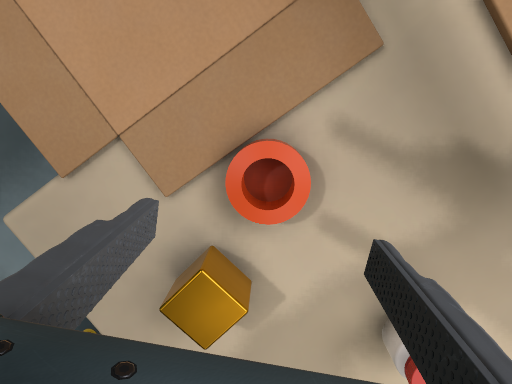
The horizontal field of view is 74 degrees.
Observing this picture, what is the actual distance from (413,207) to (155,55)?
34.5 centimetres

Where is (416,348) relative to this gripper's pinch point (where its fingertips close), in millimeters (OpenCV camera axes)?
(59, 35, -71)

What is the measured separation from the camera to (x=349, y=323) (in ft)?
1.469

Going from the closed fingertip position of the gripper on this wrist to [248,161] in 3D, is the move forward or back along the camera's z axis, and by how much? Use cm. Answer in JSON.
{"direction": "forward", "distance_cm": 16.2}

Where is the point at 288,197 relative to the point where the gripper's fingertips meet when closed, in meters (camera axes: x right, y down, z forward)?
(0.032, -0.021, 0.181)

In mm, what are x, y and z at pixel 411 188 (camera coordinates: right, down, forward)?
(184, -4, 405)

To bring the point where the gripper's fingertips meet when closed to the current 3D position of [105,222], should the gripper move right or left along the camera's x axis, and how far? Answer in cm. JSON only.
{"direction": "left", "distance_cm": 7.3}

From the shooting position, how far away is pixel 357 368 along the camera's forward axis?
0.462 m

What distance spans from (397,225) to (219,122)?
0.246 m

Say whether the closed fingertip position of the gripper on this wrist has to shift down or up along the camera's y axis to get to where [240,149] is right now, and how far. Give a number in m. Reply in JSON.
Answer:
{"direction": "up", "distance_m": 0.078}

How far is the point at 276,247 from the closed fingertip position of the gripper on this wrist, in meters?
0.227

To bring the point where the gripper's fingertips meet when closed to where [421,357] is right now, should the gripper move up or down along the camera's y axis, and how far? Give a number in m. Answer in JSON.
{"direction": "down", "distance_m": 0.036}

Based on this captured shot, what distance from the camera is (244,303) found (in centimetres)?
37.6

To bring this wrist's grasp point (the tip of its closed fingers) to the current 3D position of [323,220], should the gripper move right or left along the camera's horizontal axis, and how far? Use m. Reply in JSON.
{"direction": "right", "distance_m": 0.078}

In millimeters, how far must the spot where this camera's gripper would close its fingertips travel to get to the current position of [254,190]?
209

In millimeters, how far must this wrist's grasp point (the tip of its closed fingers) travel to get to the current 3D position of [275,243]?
225

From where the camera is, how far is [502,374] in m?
0.100

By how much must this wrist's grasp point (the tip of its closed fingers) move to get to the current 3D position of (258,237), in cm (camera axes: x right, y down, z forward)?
(-0.1, 2.9, 22.0)

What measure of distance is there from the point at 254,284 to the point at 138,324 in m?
0.169

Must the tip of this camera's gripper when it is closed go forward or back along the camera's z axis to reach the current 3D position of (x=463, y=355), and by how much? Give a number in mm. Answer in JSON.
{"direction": "back", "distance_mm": 97}
